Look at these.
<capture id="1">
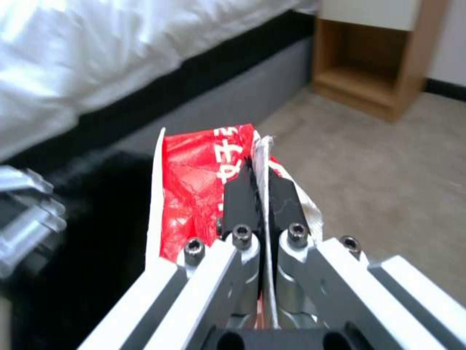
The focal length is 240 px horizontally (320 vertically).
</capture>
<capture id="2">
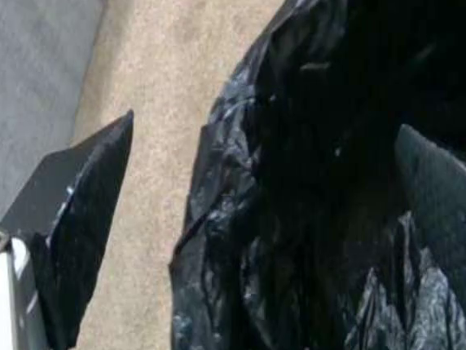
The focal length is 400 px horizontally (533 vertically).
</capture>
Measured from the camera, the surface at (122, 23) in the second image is 0.548 m away.
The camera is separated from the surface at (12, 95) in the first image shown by 0.498 m.
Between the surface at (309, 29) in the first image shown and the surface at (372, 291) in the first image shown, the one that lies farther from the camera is the surface at (309, 29) in the first image shown.
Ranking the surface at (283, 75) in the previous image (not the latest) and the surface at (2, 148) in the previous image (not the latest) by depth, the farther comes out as the surface at (283, 75) in the previous image (not the latest).
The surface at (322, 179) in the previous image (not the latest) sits 0.824 m from the camera.
